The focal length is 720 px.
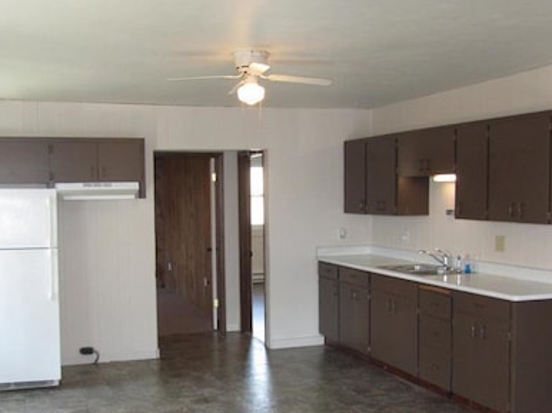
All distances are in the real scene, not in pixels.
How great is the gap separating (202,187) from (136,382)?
3567mm

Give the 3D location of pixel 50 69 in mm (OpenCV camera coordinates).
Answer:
(-1566, -951, 5003)

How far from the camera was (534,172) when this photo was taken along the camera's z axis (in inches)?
191

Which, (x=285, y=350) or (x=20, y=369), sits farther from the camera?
(x=285, y=350)

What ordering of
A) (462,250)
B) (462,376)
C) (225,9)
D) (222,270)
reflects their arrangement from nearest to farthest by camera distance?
(225,9), (462,376), (462,250), (222,270)

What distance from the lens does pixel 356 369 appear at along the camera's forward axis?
6.36 meters

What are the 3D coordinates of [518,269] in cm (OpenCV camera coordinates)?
(182, 48, 541)

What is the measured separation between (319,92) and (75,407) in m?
3.26

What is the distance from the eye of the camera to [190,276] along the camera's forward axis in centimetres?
988

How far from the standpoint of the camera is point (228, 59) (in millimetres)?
4705

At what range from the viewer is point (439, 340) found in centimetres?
535

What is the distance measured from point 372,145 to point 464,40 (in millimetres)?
2594

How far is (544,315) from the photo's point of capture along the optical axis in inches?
182

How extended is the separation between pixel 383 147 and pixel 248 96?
2.70 meters

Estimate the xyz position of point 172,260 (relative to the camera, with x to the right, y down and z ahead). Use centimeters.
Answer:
(-167, 88, 1150)

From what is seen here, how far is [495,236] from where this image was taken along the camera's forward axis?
5.68 metres

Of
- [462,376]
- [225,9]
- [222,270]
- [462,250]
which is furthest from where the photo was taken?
[222,270]

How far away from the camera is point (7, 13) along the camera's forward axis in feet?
11.7

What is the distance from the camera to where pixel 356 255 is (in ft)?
24.4

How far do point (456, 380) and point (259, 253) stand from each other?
7206 millimetres

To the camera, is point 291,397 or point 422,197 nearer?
point 291,397

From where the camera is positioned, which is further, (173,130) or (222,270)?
(222,270)

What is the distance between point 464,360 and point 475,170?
1426mm
